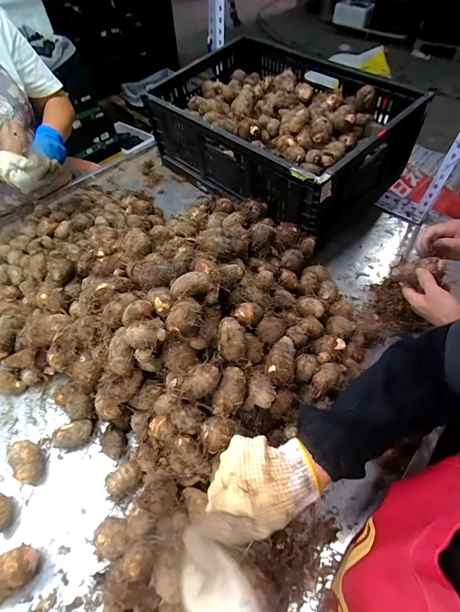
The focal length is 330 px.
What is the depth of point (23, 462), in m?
0.51
